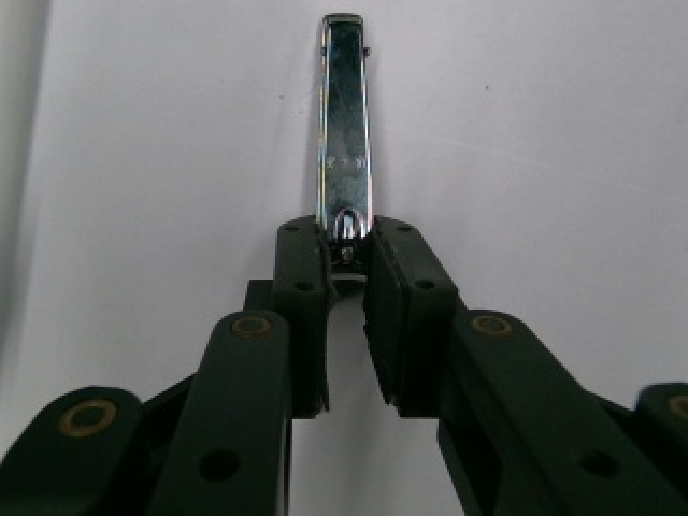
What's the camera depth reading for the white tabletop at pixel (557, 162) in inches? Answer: 4.3 inches
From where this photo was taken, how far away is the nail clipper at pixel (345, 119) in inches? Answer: 3.7 inches
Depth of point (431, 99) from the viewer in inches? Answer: 4.1 inches
